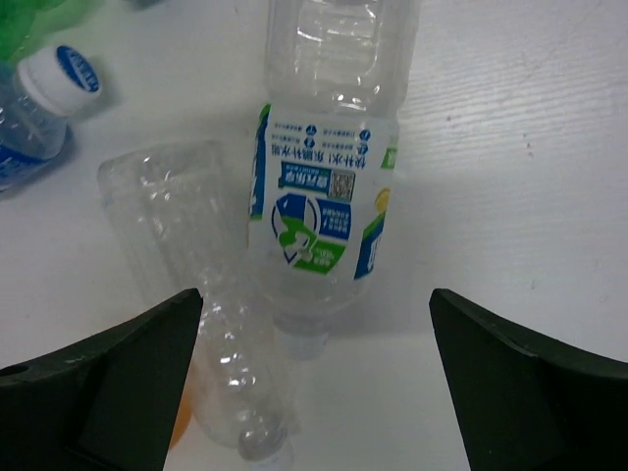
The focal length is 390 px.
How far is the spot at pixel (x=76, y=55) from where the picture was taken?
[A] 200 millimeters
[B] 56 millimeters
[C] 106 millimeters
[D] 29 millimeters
[A]
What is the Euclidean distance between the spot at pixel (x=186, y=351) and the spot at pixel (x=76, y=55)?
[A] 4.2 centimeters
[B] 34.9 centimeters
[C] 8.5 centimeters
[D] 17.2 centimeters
[D]
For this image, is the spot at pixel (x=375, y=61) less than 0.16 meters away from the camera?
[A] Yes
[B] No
[B]
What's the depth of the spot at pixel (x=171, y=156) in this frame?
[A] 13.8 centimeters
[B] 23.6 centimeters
[B]
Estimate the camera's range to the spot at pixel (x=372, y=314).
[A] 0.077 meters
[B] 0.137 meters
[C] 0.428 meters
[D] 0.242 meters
[D]
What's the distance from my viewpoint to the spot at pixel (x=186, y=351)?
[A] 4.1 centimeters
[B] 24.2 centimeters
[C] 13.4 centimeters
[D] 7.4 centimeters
[C]
